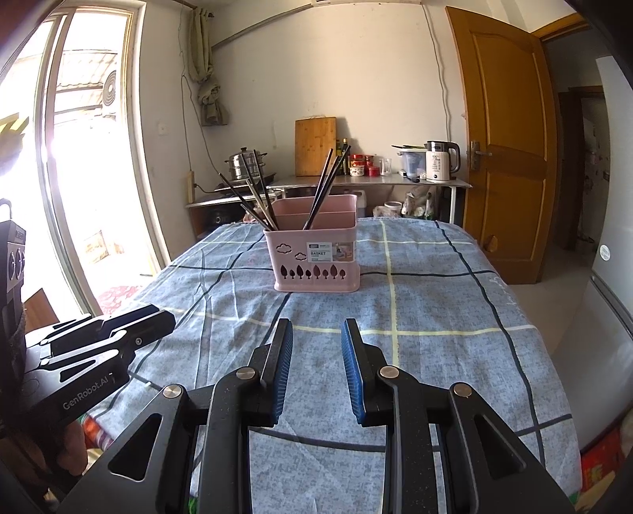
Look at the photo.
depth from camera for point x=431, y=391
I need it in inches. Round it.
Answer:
3
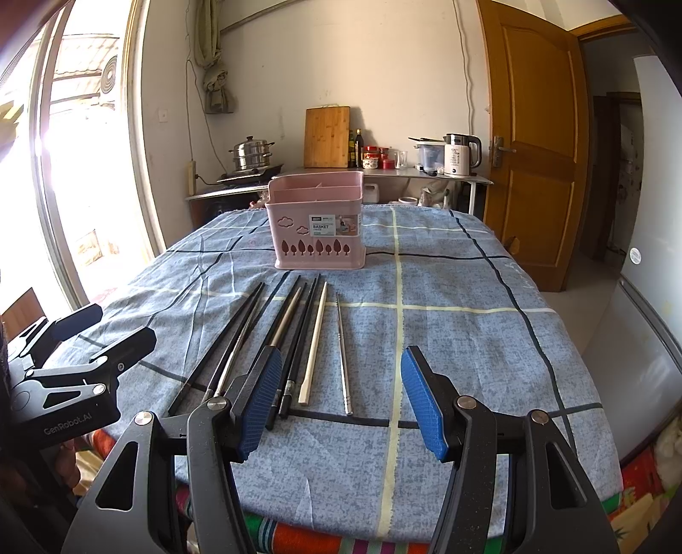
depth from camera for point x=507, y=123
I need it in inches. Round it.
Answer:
40
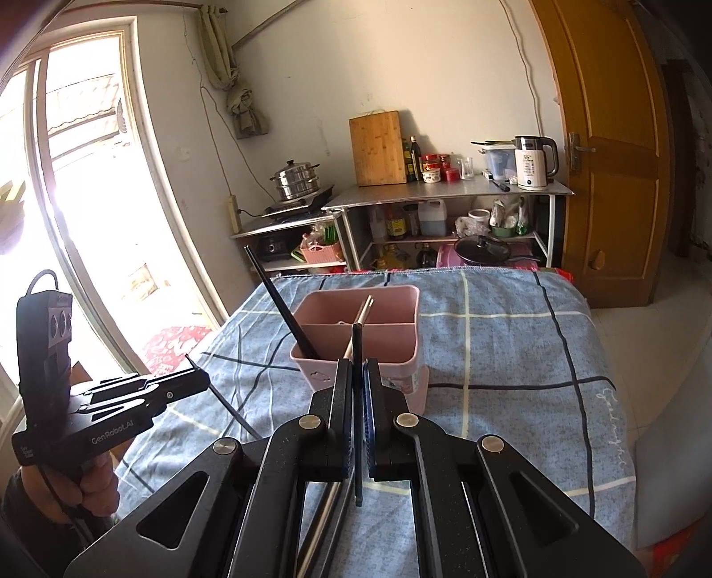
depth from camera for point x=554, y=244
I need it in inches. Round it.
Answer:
40
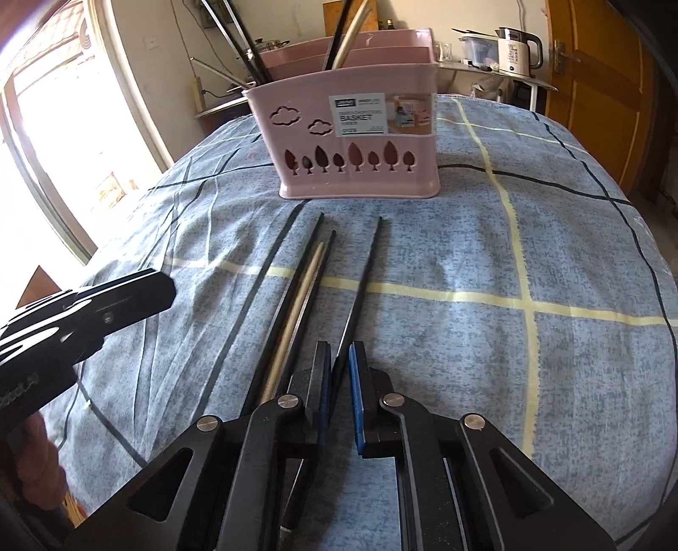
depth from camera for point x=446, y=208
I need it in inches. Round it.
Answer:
7
